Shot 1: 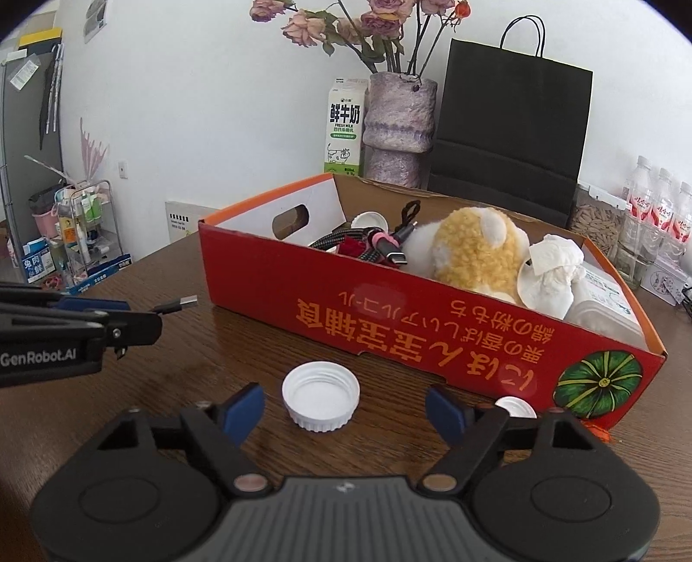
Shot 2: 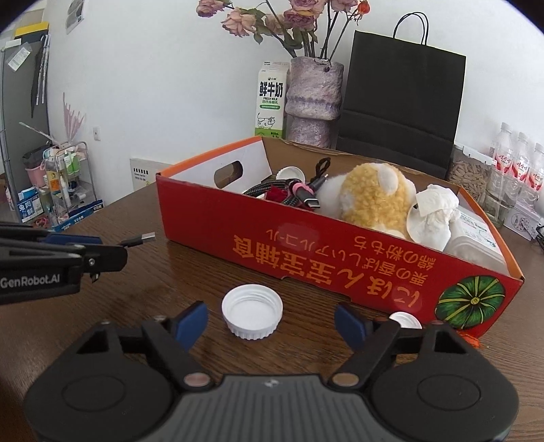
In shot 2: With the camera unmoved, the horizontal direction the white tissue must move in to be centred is left.
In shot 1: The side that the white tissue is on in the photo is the right.
